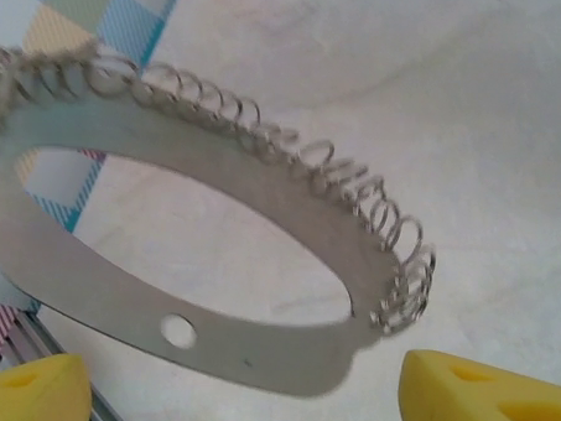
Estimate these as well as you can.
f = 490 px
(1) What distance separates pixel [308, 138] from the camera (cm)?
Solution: around 44.7 centimetres
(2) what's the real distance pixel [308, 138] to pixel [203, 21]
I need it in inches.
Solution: around 12.4 inches
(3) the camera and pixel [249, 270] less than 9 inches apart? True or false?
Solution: false
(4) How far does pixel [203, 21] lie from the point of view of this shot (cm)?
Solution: around 65.5 centimetres
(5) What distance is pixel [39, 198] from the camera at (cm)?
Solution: around 71.4 centimetres
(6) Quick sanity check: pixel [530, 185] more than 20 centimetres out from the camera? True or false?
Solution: true
